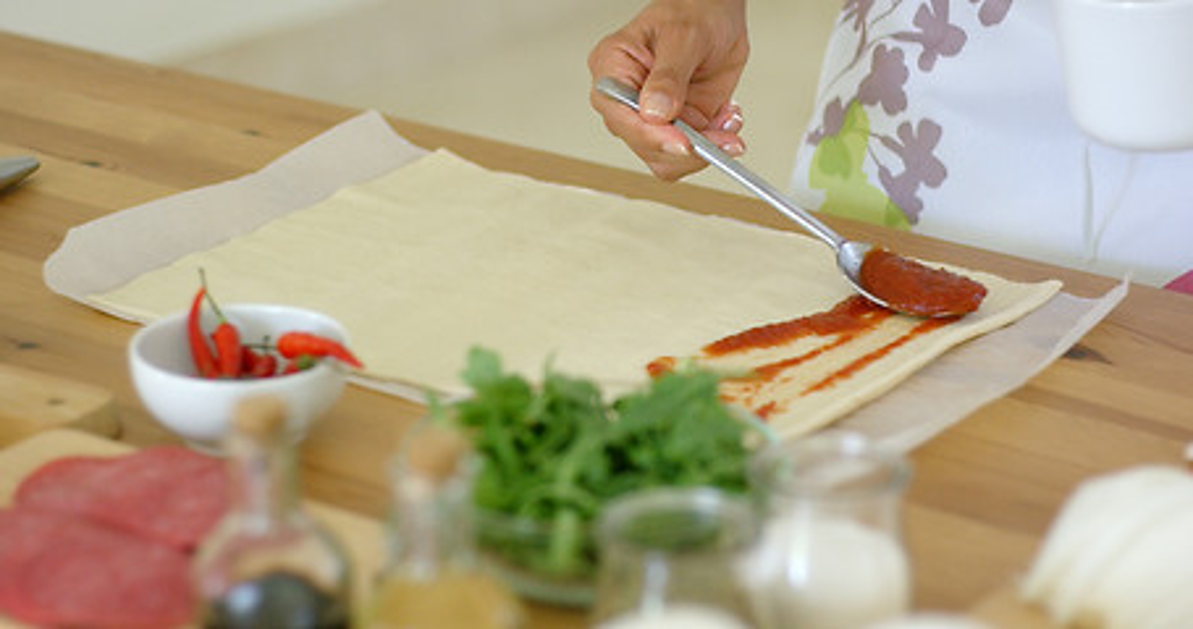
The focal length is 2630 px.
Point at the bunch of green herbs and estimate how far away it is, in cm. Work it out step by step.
Position in the image: (586, 452)
Edge pixels: (481, 465), (743, 433)
Size in the image = √((743 − 481)² + (465 − 433)²) = 264 px
Physical size ≈ 9.8 cm
Distance from the camera = focal length × physical size / size in the image = 2630 × 9.8 / 264 = 97.6 cm
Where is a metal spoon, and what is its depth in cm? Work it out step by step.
Position in the image: (774, 197)
Edge pixels: (606, 77), (950, 315)
Size in the image = √((950 − 606)² + (315 − 77)²) = 418 px
Physical size ≈ 20.2 cm
Distance from the camera = focal length × physical size / size in the image = 2630 × 20.2 / 418 = 127.1 cm
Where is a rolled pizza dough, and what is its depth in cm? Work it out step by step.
Position in the image: (538, 284)
Edge pixels: (90, 300), (1034, 307)
Size in the image = √((1034 − 90)² + (307 − 300)²) = 944 px
Physical size ≈ 46.0 cm
Distance from the camera = focal length × physical size / size in the image = 2630 × 46.0 / 944 = 128.2 cm
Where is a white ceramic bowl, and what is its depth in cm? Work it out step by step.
Position in the image: (221, 397)
Edge pixels: (135, 381), (342, 368)
Size in the image = √((342 − 135)² + (381 − 368)²) = 207 px
Physical size ≈ 8.5 cm
Distance from the camera = focal length × physical size / size in the image = 2630 × 8.5 / 207 = 108.0 cm
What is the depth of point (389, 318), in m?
1.23
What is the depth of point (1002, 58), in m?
1.46
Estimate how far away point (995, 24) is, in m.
1.46
